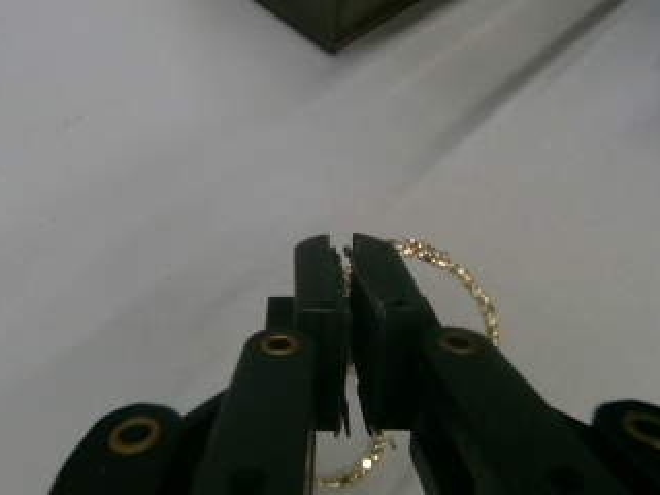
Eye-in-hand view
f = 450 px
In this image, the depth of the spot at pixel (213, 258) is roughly 0.168 m.
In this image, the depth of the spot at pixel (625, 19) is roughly 0.284 m.
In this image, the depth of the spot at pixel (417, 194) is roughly 0.196 m.
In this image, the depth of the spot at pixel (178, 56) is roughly 0.219 m.
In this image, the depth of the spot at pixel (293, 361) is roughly 0.069 m.
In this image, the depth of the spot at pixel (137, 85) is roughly 0.206 m.
